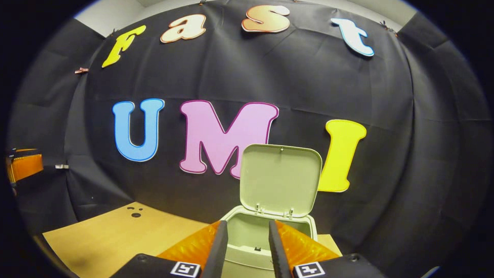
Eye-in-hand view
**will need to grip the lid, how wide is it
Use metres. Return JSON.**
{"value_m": 0.197}

